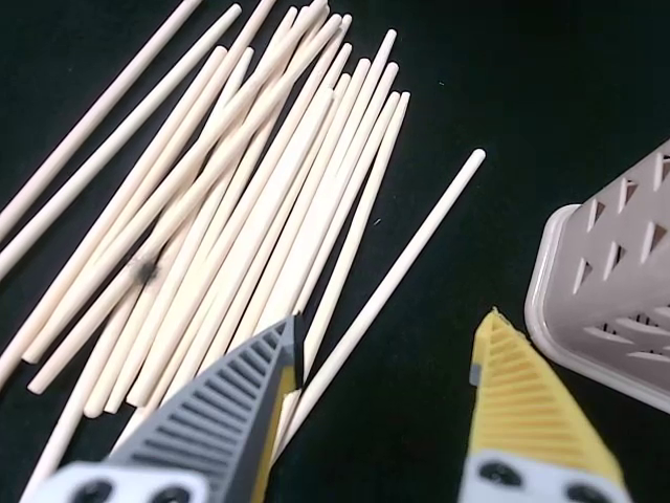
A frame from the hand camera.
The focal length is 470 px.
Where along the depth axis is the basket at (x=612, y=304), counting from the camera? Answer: Depth: 0.144 m.
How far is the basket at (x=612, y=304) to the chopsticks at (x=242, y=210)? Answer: approx 0.130 m
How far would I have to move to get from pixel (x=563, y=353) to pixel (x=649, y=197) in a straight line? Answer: Close to 0.065 m.
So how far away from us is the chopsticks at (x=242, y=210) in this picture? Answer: The chopsticks at (x=242, y=210) sits about 0.186 m away.
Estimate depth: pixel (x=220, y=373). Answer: About 0.102 m.
